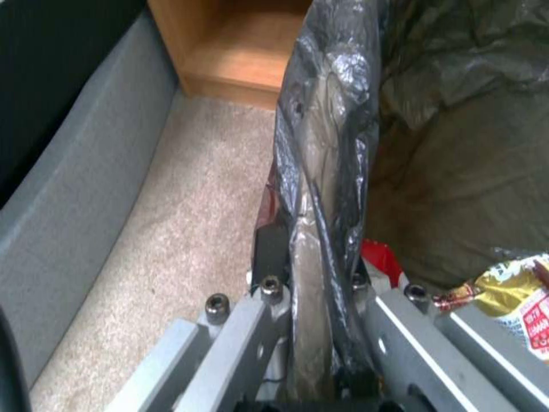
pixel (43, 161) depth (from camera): 47.0cm
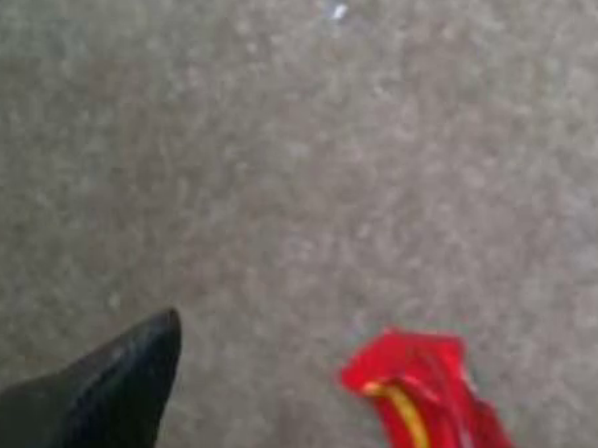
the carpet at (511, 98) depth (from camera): 20.5cm
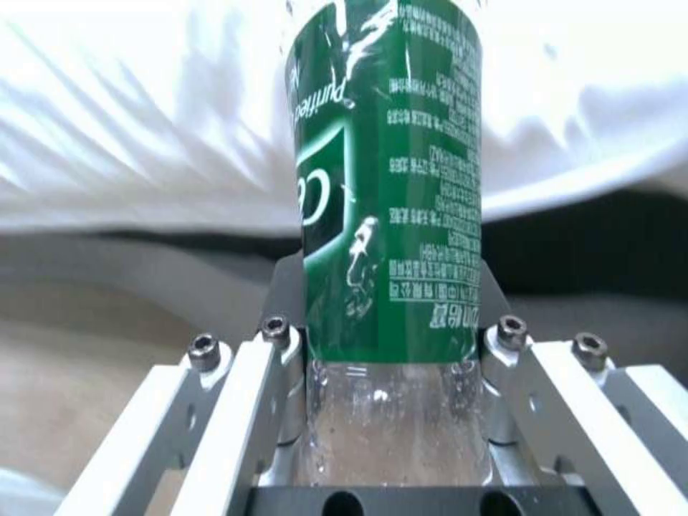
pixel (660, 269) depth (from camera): 42.1cm
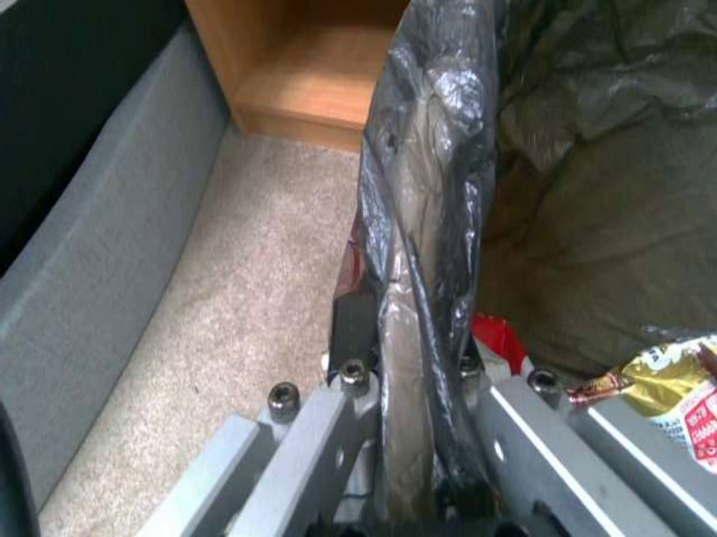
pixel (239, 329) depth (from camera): 57.9cm
